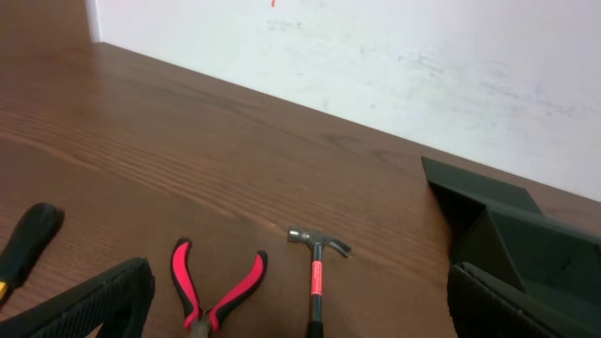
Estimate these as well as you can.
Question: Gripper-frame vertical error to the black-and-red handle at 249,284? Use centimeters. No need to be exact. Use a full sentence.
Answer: For the arm to point straight at the black-and-red handle at 249,284, its up/down shift in the gripper's own frame is 13 centimeters down.

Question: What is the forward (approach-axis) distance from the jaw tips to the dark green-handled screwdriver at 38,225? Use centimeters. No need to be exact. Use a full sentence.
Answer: To be level with the dark green-handled screwdriver at 38,225, the gripper must still advance 13 centimeters.

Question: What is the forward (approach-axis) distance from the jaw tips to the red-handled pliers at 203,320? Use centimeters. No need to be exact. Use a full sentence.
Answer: To be level with the red-handled pliers at 203,320, the gripper must still advance 8 centimeters.

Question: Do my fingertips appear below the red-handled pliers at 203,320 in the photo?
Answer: No.

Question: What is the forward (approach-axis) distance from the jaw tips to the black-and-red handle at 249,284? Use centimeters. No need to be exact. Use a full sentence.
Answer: To be level with the black-and-red handle at 249,284, the gripper must still advance 12 centimeters.

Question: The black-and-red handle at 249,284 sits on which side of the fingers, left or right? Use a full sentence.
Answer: To center on the black-and-red handle at 249,284, the arm must translate left.

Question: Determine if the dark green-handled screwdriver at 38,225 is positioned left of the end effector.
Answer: yes

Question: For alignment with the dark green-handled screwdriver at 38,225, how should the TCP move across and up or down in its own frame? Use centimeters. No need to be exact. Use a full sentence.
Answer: To center the dark green-handled screwdriver at 38,225 on the tool axis, the gripper moves 22 centimeters left and 8 centimeters down.

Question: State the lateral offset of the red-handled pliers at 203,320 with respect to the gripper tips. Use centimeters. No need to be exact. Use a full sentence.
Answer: Lining my fingers up with the red-handled pliers at 203,320 takes a sideways move of 7 centimeters left.

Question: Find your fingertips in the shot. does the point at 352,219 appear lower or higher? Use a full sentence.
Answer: The point at 352,219 is higher in the shot.

